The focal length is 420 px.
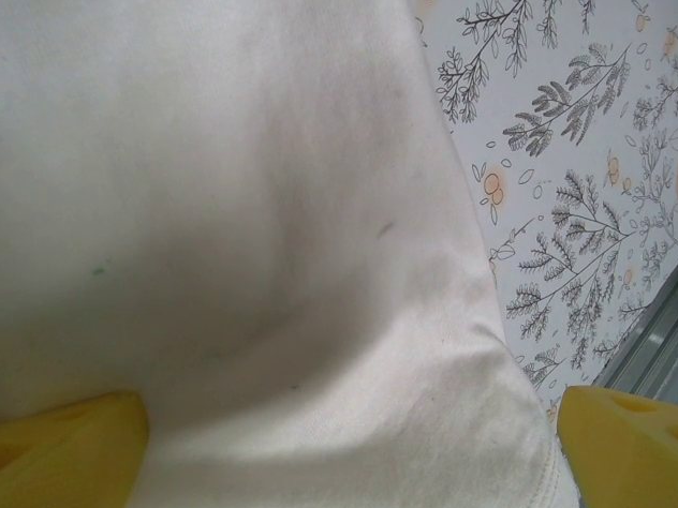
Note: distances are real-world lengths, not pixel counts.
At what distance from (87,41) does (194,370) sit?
3.02 inches

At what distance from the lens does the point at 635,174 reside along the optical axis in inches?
9.04

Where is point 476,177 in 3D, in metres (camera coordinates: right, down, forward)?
(0.052, -0.029, 0.156)

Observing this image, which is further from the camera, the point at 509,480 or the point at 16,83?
the point at 509,480

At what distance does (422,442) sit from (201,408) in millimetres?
72

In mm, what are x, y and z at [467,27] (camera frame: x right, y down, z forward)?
(45, -79, 144)

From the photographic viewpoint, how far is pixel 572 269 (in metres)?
0.204

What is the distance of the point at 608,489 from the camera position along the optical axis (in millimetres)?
77

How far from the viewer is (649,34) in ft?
0.715

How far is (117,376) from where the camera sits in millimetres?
95

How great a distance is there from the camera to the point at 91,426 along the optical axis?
0.077 metres

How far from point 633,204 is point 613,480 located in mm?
207

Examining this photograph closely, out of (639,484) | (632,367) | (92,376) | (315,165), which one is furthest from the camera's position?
(632,367)

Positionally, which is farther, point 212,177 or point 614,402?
point 212,177

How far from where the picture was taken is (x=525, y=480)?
149 millimetres

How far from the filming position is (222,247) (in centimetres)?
10.4

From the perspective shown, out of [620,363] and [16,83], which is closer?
[16,83]

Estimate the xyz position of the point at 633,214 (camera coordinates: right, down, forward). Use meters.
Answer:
(0.168, -0.022, 0.234)

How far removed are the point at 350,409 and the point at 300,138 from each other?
8.0 cm

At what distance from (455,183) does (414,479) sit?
9.8 cm

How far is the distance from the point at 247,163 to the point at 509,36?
117 millimetres

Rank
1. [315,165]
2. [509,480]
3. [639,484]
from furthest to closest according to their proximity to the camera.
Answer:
1. [509,480]
2. [315,165]
3. [639,484]

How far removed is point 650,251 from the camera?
0.833 feet
